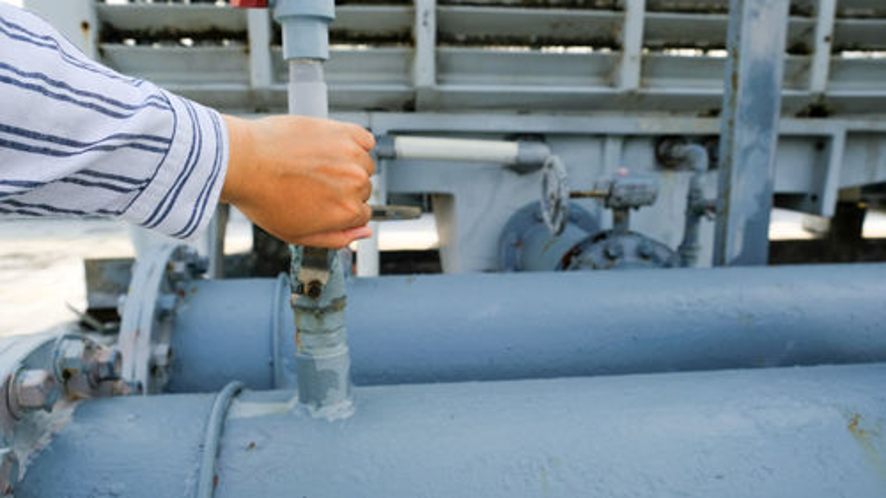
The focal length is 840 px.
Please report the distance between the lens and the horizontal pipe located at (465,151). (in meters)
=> approx. 1.52 m
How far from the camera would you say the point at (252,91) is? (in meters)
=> approx. 1.56 m
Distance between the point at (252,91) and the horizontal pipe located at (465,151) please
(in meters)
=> approx. 0.41 m
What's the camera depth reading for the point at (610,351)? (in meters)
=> approx. 1.04 m
